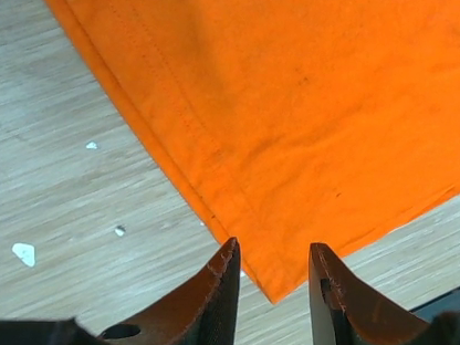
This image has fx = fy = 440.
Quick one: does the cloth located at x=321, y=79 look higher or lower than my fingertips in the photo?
higher

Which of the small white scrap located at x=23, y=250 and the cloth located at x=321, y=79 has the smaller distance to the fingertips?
the cloth

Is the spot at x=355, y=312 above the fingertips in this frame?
no

